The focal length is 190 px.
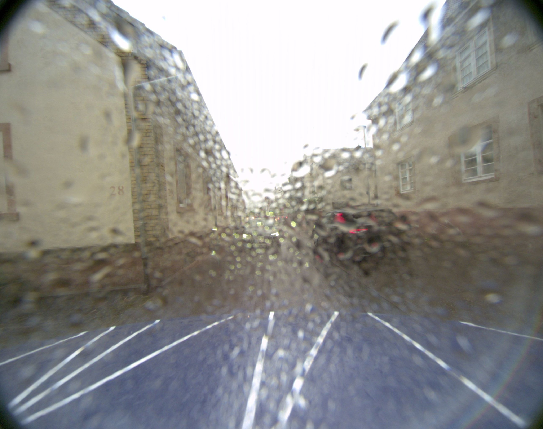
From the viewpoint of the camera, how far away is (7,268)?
3891mm

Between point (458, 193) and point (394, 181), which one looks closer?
point (458, 193)

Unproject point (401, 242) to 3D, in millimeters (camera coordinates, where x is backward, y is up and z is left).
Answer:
(-4339, -585, -2929)

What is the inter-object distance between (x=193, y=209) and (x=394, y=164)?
366 inches

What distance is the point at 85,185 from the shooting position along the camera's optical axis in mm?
4064

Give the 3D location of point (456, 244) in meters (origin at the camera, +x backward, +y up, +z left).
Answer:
(-6.36, -0.92, -6.14)

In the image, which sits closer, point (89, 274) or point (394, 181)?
point (89, 274)

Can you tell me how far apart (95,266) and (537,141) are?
10.2 metres

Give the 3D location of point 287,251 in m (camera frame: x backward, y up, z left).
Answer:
(-8.58, -1.56, -0.68)

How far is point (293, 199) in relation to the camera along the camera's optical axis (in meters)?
29.7

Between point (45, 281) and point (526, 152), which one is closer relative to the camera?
point (45, 281)

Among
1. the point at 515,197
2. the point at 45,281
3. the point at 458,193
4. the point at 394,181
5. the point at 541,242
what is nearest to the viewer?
the point at 45,281

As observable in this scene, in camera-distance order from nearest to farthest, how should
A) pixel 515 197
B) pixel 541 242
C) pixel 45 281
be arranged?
pixel 45 281, pixel 541 242, pixel 515 197

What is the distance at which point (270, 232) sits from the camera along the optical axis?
810 cm

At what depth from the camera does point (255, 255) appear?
26.9 feet

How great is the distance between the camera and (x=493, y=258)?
5.18 metres

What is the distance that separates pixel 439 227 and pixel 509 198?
2214 mm

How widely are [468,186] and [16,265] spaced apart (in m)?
11.8

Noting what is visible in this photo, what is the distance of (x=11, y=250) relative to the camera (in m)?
3.98

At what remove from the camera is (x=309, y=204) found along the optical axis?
2424cm

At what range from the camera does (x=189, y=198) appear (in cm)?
647

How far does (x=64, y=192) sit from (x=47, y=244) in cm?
116

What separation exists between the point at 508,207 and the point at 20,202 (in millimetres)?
11458
